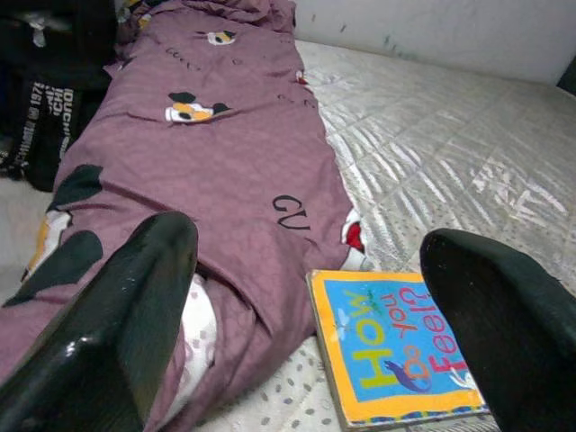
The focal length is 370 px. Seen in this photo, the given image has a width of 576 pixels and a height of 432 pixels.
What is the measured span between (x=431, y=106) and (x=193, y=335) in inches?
40.25

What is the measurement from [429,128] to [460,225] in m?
0.405

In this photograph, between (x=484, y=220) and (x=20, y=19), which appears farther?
(x=20, y=19)

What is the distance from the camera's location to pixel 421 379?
371 mm

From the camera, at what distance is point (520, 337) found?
65 mm

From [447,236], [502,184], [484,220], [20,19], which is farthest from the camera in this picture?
[20,19]

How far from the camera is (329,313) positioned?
39.8cm

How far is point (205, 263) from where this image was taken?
0.333m

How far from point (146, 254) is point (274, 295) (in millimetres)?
269

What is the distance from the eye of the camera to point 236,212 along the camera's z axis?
494 mm

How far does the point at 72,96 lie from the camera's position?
96.1 cm

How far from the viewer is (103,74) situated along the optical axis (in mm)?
1016

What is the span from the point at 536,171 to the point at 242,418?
877mm

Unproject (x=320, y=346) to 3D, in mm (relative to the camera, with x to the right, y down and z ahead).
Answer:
(30, 135, 377)

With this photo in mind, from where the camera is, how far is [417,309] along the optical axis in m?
0.439

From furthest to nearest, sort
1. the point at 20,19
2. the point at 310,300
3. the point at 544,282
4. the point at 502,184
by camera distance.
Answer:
the point at 20,19, the point at 502,184, the point at 310,300, the point at 544,282

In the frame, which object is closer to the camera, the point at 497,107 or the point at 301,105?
the point at 301,105

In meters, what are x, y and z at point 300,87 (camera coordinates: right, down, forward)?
(0.022, -0.317, 0.908)

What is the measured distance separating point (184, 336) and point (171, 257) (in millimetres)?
215

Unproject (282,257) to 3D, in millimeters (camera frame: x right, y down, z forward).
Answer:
(-10, 44, 377)

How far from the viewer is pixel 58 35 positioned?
957mm

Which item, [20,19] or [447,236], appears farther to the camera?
[20,19]

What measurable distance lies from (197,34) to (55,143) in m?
0.498
